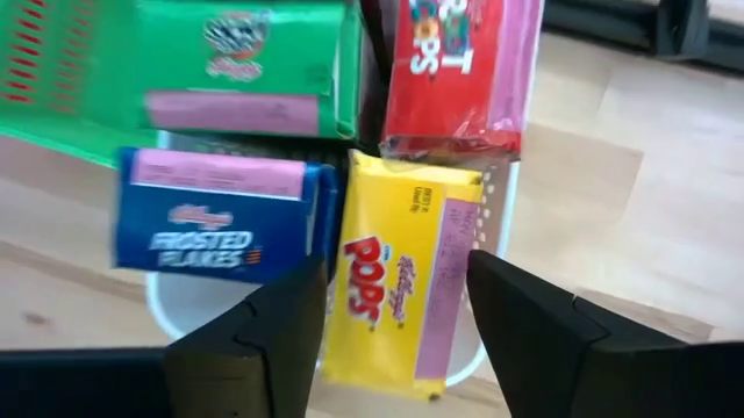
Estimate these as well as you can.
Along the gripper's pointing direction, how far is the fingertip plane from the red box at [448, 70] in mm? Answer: around 23 mm
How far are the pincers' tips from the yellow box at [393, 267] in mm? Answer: around 5 mm
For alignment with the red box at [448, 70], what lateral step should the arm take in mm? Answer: right: 12 mm
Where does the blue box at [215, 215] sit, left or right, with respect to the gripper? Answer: left
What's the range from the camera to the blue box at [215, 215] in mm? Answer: around 113 mm
